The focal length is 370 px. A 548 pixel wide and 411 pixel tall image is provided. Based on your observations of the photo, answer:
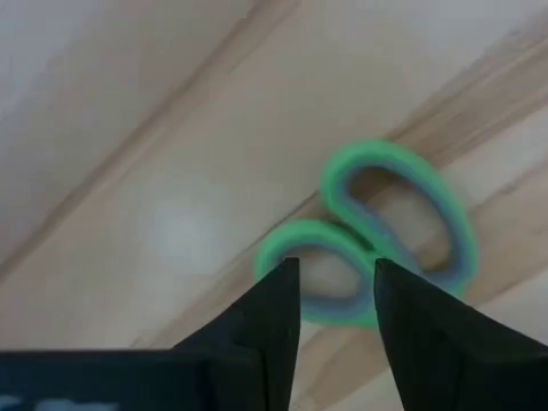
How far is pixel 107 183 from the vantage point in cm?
13.3

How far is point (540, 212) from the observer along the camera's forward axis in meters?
0.129

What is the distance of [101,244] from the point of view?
0.143m

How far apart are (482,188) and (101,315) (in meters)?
0.157

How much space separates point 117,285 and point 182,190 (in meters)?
0.051

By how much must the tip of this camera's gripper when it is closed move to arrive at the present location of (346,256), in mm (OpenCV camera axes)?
(7, -2, 24)

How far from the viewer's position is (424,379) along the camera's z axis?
7.0 cm

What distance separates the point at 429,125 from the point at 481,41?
28 millimetres

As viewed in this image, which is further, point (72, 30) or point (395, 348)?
point (72, 30)

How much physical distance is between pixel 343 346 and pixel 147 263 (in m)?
0.089

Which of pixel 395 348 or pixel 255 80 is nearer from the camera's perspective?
pixel 395 348

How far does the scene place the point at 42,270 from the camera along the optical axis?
5.87 inches

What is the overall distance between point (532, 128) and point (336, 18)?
7.5 centimetres

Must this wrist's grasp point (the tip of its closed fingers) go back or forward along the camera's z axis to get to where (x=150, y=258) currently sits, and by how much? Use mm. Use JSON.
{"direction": "forward", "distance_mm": 37}

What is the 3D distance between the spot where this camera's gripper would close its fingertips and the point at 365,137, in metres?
0.047

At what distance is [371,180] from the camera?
0.418ft

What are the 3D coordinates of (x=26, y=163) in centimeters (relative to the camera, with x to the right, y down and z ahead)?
(-8.3, -1.4, 13.2)

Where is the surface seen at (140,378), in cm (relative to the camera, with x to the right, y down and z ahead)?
(-1.3, 1.7, 3.6)

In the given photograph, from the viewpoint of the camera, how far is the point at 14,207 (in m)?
0.139

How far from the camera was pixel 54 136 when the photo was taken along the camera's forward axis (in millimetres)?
127

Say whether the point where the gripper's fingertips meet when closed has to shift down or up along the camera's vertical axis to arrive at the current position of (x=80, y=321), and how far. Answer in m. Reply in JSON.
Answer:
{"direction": "down", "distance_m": 0.028}

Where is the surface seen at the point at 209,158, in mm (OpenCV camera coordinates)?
(-22, -16, 128)

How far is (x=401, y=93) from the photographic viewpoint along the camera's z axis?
11.5cm

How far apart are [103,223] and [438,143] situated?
0.122 meters

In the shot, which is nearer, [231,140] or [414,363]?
[414,363]
